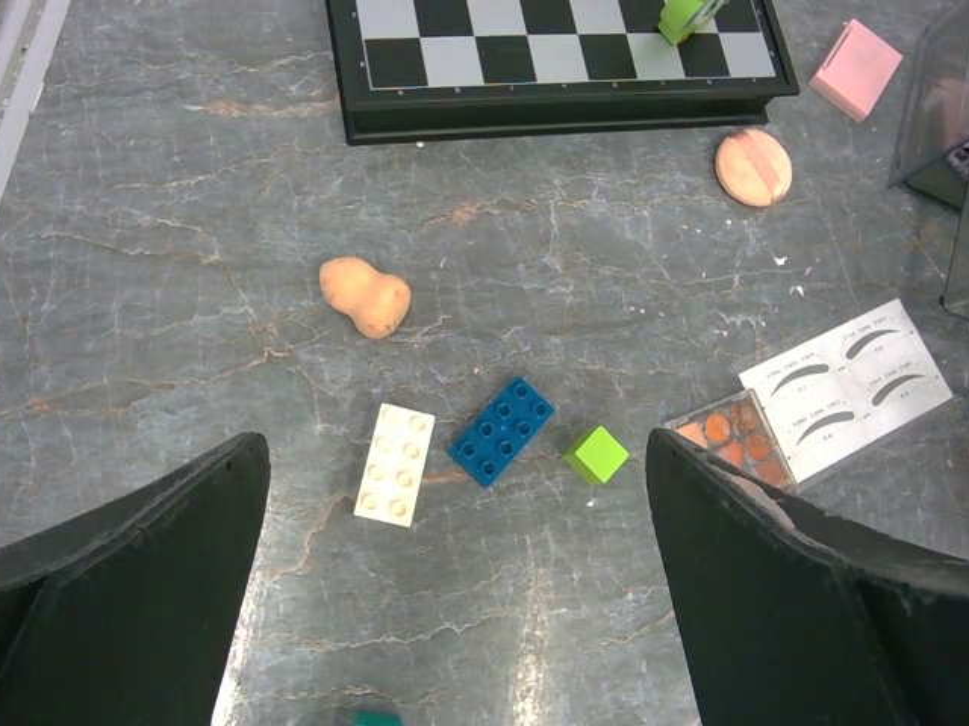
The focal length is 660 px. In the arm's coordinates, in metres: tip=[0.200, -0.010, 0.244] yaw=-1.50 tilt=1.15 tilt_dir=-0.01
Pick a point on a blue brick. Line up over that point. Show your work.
Blue brick: at (503, 430)
Spot straight below the gripper: (388, 501)
Error right in the image ≈ 0.068 m
Error up in the image ≈ 0.042 m
Image right, in the arm's axes = (cos(yaw), sin(yaw)) = (cos(-1.50), sin(-1.50)) = (0.071, -0.997)
Image up, in the arm's axes = (-sin(yaw), cos(yaw)) = (0.997, 0.071)
Move = error right × image right + error up × image up = 0.068 × (0.071, -0.997) + 0.042 × (0.997, 0.071) = (0.047, -0.065) m
Target = tip + move = (0.200, -0.010) + (0.047, -0.065) = (0.247, -0.075) m
Distance to move = √(0.047² + (-0.065)²) = 0.080 m
Lined up to begin with (within 0.02 m)? 0.080 ≥ 0.02, so no
